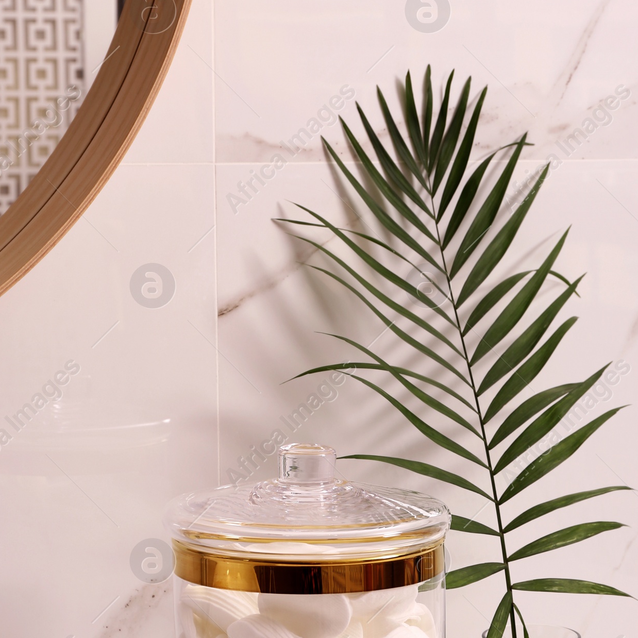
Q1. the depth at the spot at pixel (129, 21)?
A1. Close to 97.7 centimetres.

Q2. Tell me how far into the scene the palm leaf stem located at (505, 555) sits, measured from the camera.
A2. Looks like 104.1 centimetres.

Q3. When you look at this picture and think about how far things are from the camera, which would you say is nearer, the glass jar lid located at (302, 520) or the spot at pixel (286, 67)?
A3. the glass jar lid located at (302, 520)

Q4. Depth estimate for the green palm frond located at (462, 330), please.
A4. The camera is 108.5 centimetres from the green palm frond located at (462, 330).

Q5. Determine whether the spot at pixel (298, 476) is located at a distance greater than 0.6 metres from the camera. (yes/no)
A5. Yes

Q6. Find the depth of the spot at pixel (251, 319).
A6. The spot at pixel (251, 319) sits about 103.2 centimetres away.

